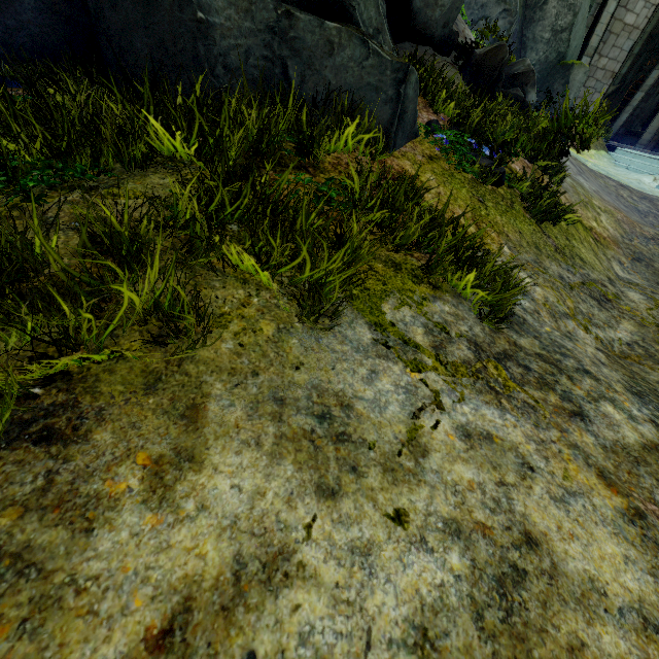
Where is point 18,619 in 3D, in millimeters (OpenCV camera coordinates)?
(-638, 594, 675)

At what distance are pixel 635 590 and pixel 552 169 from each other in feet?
21.2

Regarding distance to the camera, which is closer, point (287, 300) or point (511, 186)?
point (287, 300)

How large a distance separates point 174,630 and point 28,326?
0.98 m

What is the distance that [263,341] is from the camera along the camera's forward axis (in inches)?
53.2

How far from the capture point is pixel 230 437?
3.42 ft

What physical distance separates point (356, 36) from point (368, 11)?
1.47 feet

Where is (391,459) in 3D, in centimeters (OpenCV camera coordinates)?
(21, 44, 112)

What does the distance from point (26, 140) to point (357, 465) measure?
2.37 m

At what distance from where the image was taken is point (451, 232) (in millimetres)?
2572

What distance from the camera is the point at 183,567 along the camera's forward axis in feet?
2.55

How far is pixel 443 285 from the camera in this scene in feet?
7.04

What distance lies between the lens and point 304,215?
1.58 metres

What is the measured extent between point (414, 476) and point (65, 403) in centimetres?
113

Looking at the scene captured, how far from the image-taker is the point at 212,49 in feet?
9.10

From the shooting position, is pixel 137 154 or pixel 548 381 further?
pixel 137 154

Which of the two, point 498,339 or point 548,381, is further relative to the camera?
point 498,339

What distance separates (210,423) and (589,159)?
16438 millimetres

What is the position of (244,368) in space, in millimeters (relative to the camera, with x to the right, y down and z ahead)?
(-321, 146, 1245)

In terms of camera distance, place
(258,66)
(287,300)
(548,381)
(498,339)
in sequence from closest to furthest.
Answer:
(287,300)
(548,381)
(498,339)
(258,66)

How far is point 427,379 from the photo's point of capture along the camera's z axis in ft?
4.81

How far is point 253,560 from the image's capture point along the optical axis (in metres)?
0.81

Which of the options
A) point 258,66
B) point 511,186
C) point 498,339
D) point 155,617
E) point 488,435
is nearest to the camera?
point 155,617
